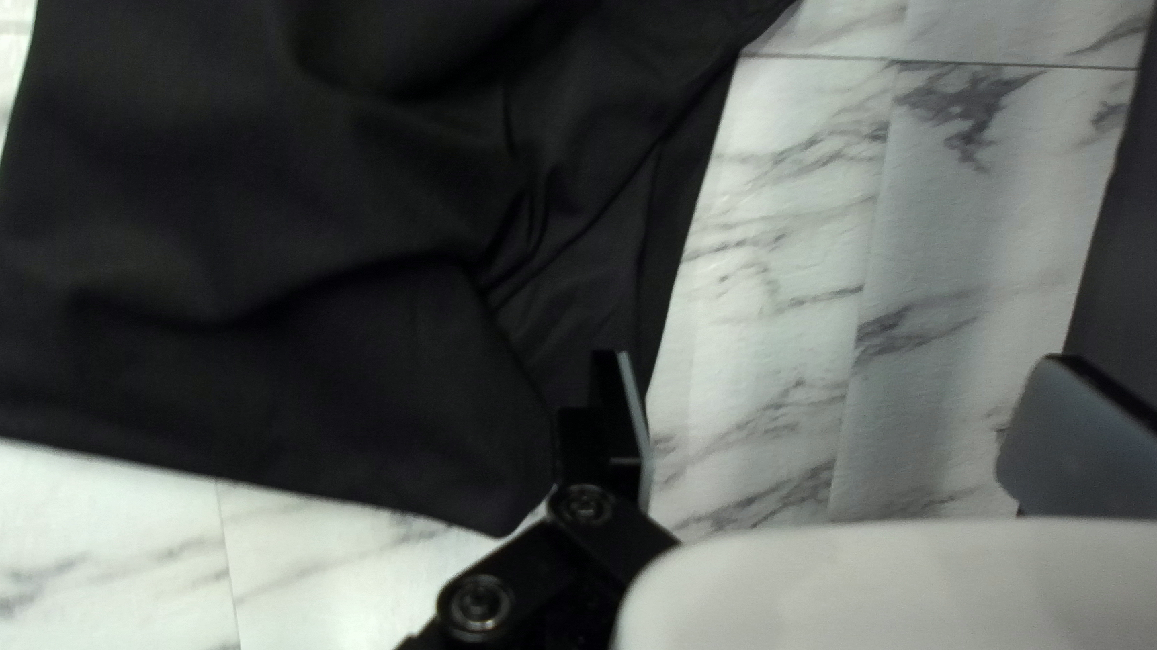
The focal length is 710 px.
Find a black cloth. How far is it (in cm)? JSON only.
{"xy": [197, 270], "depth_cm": 22.3}
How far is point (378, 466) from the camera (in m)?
0.274
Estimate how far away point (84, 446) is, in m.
0.246
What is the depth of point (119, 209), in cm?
21.9
